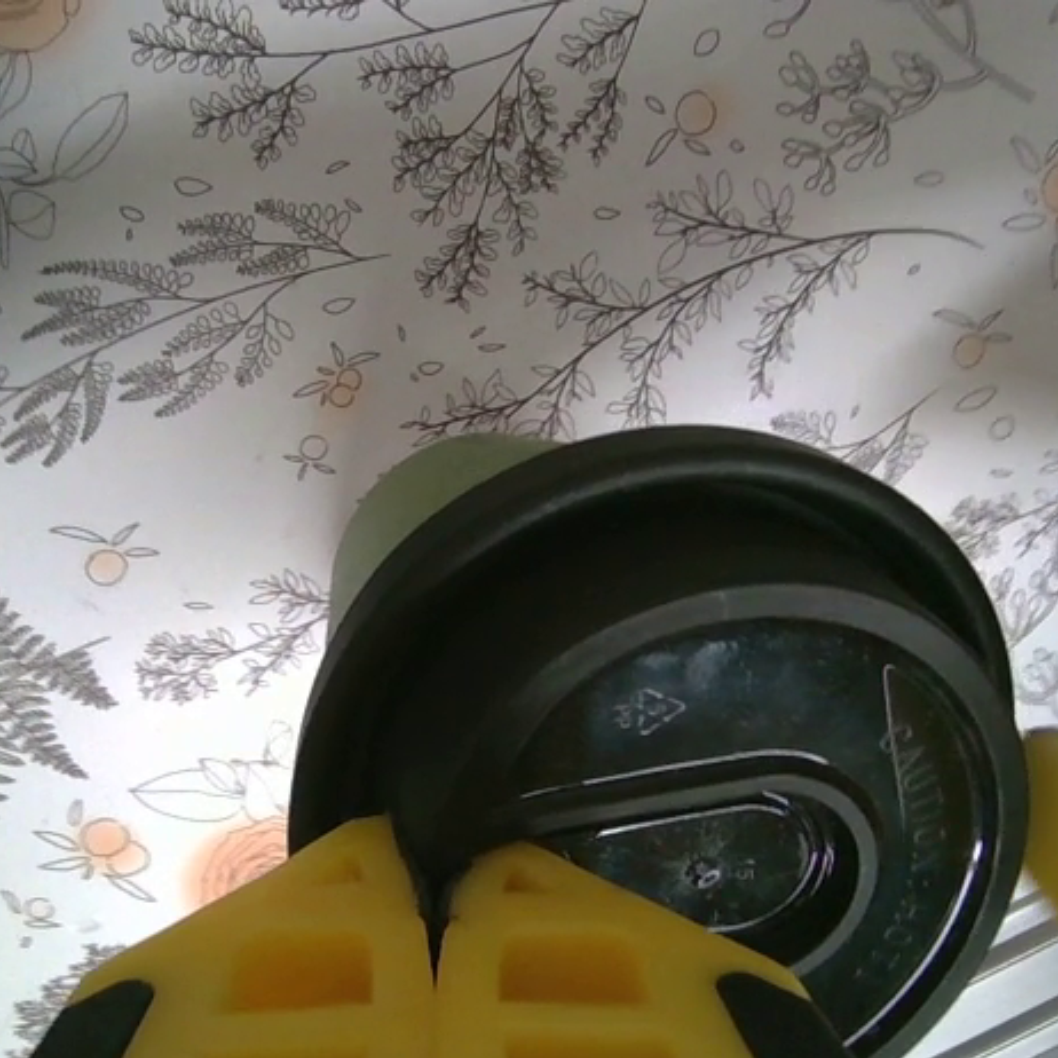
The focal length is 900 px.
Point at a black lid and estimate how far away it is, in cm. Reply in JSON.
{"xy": [688, 658], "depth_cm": 8.8}
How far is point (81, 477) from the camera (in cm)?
18.9
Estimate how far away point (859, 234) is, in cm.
20.2
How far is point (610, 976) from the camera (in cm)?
7.1
